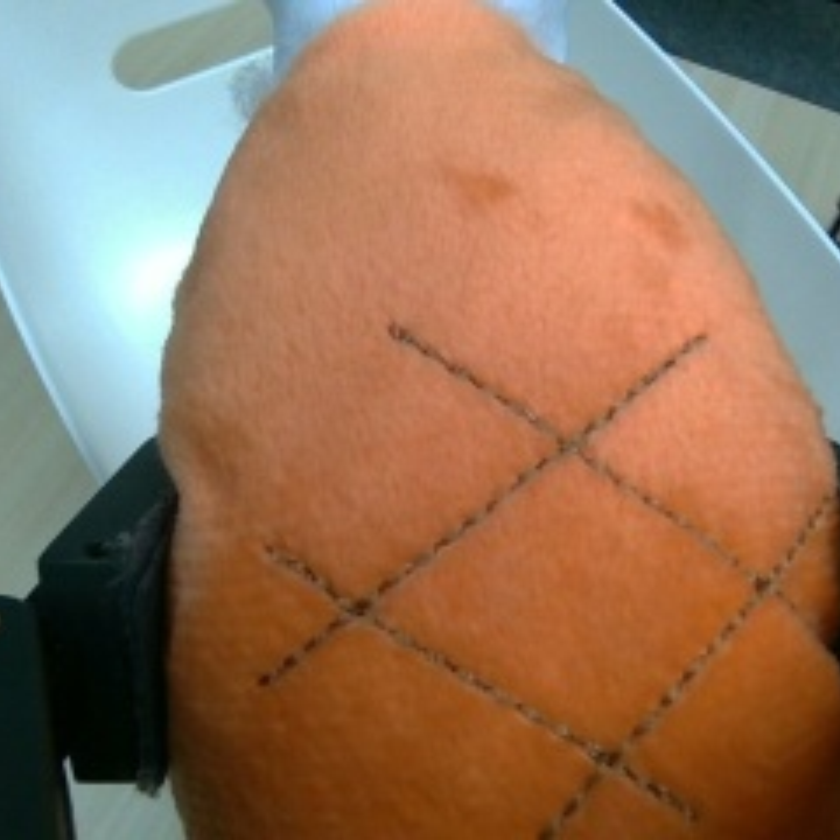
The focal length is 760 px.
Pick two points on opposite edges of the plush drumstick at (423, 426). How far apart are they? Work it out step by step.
Real size ≈ 6.3 cm
Opposite edges: (162, 435), (816, 413)
Size in the image = √((816 - 162)² + (435 - 413)²) = 654 px
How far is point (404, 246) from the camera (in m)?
0.068
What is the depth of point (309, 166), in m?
0.072
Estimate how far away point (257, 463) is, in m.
0.067
